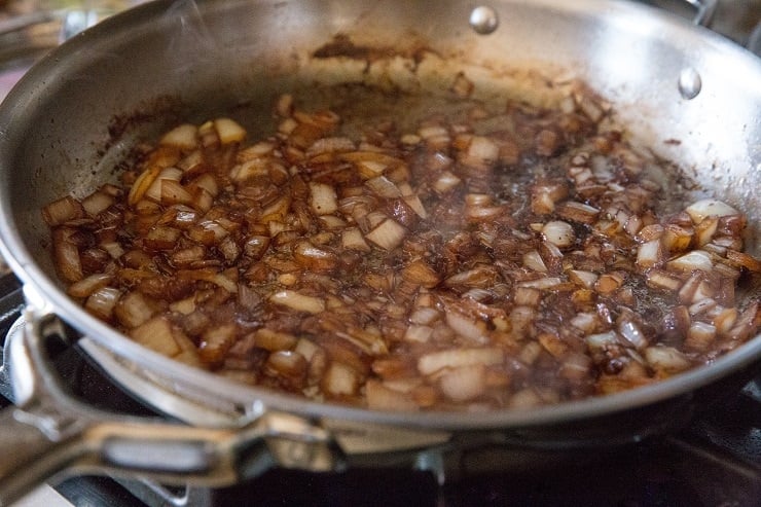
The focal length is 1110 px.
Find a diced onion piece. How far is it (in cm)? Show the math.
Location: (459, 359)
Edge pixels: (418, 364), (503, 353)
Span in pixels = sqrt((503 - 418)**2 + (364 - 353)**2) = 86 px
Real span ~ 2.7 cm
Distance = focal length * real span / span in pixels = 1110 * 2.7 / 86 = 34.8 cm
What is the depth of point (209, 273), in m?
0.385
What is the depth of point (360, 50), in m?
0.482
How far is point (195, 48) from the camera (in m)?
0.455
